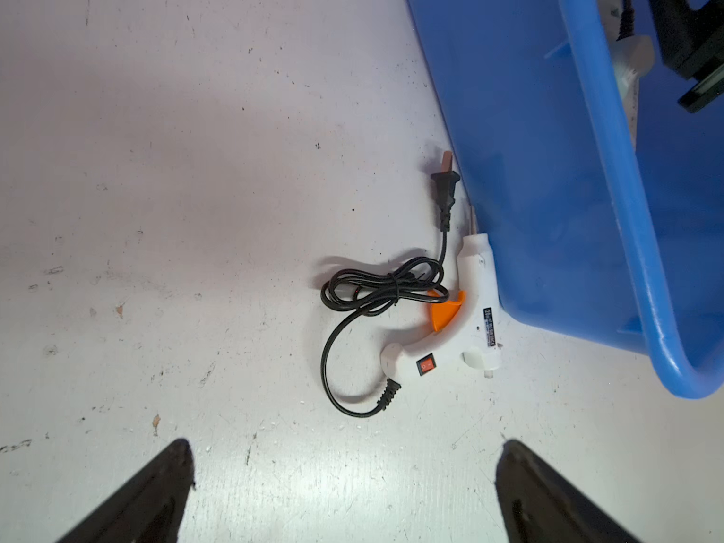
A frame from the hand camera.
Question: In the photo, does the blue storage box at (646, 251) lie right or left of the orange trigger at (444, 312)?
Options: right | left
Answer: right

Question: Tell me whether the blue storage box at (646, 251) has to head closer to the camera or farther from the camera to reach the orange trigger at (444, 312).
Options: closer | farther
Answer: farther

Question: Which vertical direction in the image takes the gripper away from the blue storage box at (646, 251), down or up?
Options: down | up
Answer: down

